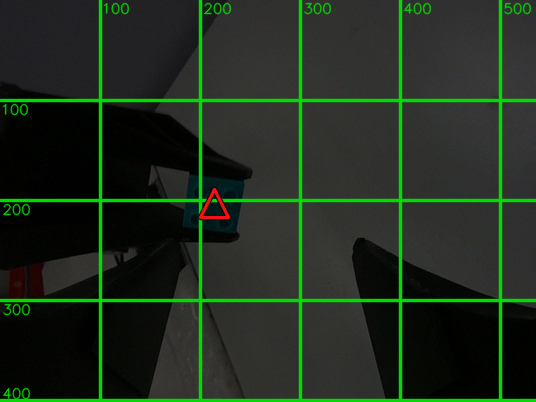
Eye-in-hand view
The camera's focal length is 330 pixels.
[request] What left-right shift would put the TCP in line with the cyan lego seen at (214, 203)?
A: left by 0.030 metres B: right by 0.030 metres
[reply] A: left by 0.030 metres
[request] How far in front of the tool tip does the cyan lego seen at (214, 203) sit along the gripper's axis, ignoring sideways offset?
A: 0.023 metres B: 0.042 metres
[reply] B: 0.042 metres
